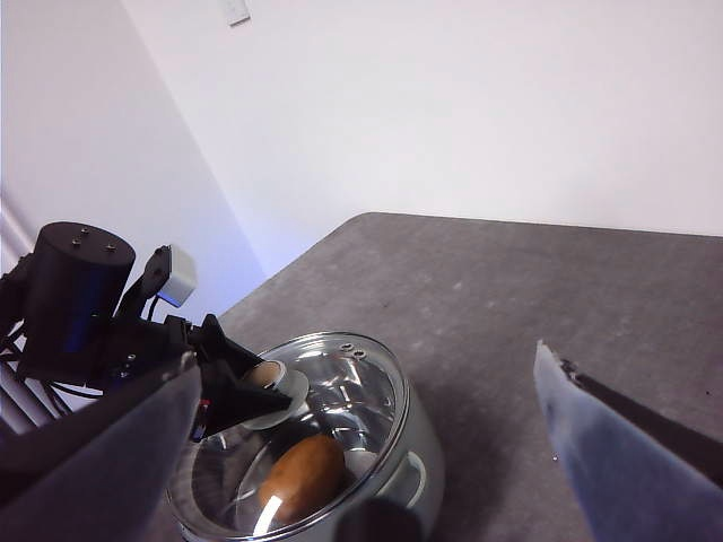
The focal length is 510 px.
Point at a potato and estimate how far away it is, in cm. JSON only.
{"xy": [299, 475], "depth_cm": 46.4}
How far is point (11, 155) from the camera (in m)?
1.278
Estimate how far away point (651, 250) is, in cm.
71.9
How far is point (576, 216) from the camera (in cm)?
83.1
